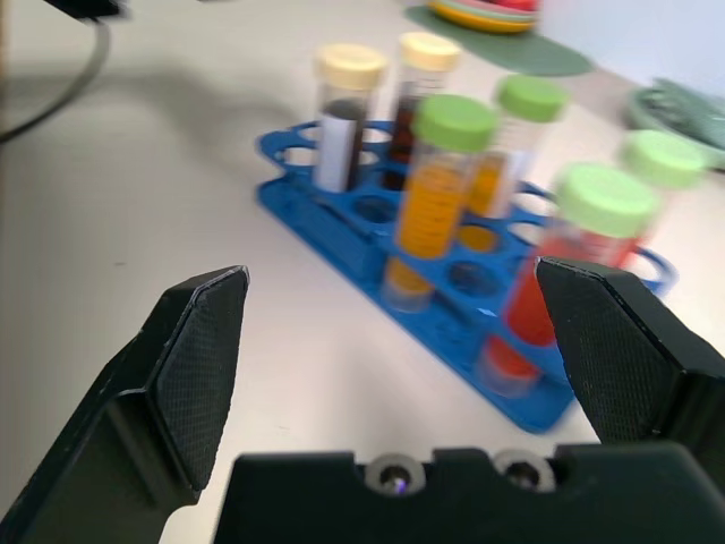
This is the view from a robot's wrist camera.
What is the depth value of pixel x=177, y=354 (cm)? Roughly 6.6 cm.
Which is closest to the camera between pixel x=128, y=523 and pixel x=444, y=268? Pixel x=128, y=523.
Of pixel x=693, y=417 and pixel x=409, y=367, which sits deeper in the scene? Pixel x=409, y=367.
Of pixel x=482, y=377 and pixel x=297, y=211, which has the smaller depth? Pixel x=482, y=377.
